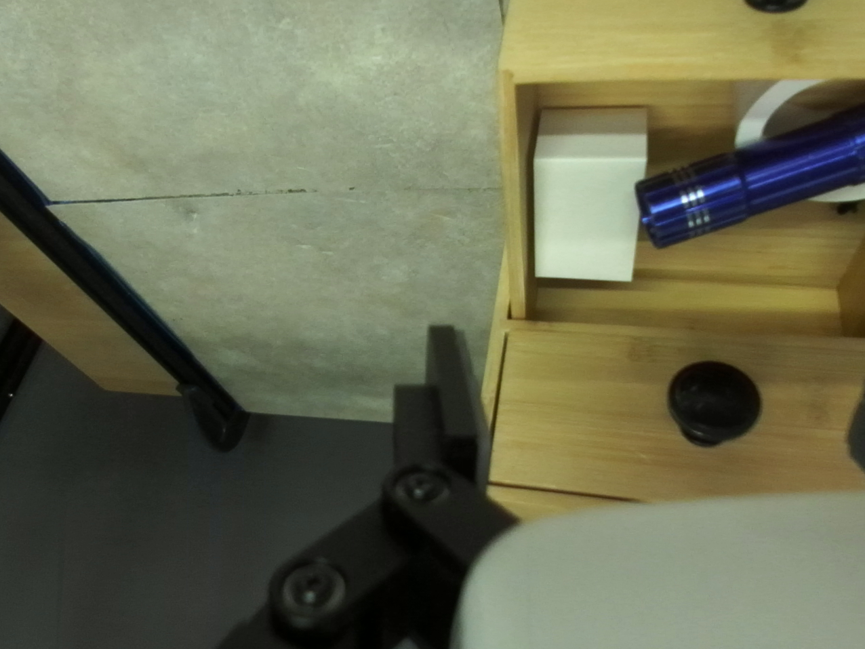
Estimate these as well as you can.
Q: The white tape roll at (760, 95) lands on which side, left or right, if the image is flipped top-to-bottom?
A: right
Q: If y counts upward from the bottom of the image, does min(y of the round black knob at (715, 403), y of the white tape roll) equal the y of the round black knob?
A: yes
Q: Which way does the round black knob travel if it's shoved outward, away from the photo's middle, left or right?
A: right
Q: If the two vertical halves of the frame changed places, would the white tape roll be found to the left of the centre line?
A: yes
Q: If paint floods the photo upward from the bottom, does the round black knob stay clear of it longer than the white tape roll?
A: no
